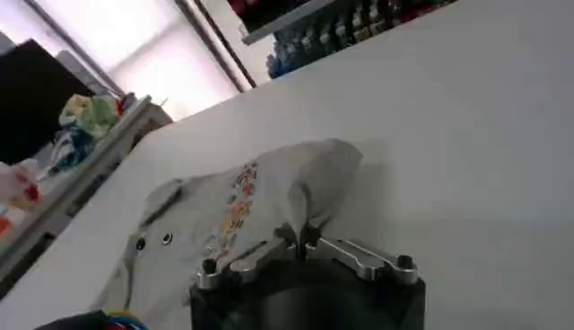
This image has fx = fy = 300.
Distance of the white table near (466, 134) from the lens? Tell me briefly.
Roughly 9.1 in from the viewpoint.

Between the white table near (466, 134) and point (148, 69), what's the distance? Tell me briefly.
Looks like 108.2 in.

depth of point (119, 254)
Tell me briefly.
About 15.8 in.

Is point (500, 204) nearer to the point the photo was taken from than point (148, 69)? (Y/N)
Y

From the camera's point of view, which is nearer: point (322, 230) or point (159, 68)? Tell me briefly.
Point (322, 230) is nearer.

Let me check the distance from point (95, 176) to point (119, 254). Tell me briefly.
Roughly 31.1 in in a straight line.

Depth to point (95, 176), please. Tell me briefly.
Looks like 41.0 in.

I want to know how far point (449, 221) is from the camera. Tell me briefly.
Point (449, 221) sits about 7.5 in away.

